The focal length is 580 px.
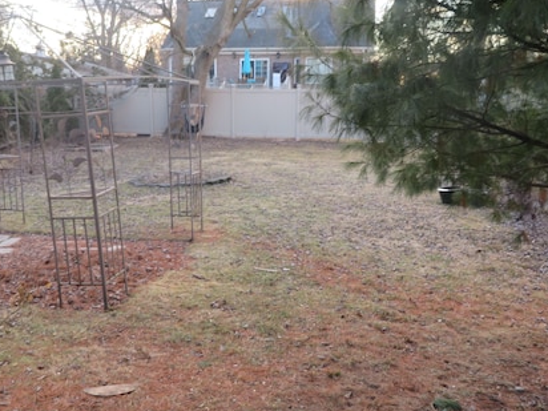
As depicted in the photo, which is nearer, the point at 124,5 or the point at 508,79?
the point at 508,79

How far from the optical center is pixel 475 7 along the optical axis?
244 centimetres

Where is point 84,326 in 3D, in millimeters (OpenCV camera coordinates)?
(-1404, 897, 4220)

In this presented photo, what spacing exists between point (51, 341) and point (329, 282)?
2.52 m

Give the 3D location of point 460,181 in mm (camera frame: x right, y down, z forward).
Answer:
(984, -124, 3175)

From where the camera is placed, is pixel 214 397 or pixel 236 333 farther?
pixel 236 333

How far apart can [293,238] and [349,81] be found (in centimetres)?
405

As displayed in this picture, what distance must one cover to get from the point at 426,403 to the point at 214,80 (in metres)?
24.7

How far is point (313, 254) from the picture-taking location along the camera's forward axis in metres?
6.31

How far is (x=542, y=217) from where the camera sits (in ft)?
26.6

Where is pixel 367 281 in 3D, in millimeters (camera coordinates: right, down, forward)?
(864, 706, 5477)

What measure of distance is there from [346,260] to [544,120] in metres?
3.42

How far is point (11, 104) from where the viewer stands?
13.9 meters

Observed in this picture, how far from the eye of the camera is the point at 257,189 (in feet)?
33.9

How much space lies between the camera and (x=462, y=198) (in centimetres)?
329

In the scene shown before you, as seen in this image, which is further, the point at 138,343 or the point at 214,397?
the point at 138,343

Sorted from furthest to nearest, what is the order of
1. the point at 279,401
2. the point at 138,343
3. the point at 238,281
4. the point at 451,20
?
1. the point at 238,281
2. the point at 138,343
3. the point at 279,401
4. the point at 451,20

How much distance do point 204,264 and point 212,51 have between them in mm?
12688

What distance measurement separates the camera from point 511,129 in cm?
297

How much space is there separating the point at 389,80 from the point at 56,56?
2.85 m

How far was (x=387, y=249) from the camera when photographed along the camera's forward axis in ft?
21.9

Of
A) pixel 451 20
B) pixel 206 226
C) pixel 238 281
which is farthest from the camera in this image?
pixel 206 226

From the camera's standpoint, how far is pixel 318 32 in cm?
411
